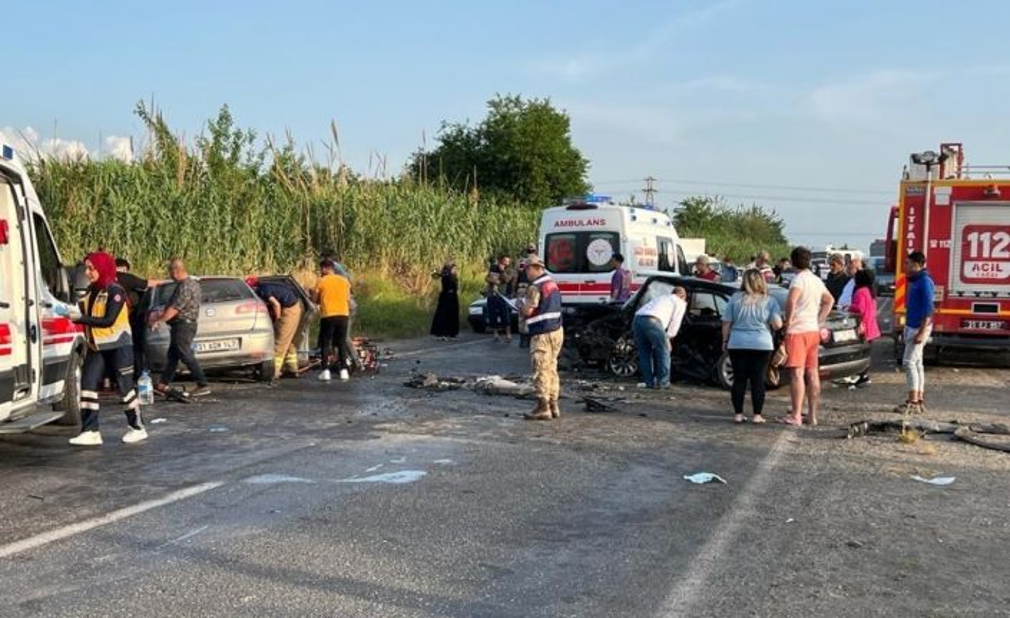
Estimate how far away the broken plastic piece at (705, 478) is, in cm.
734.0
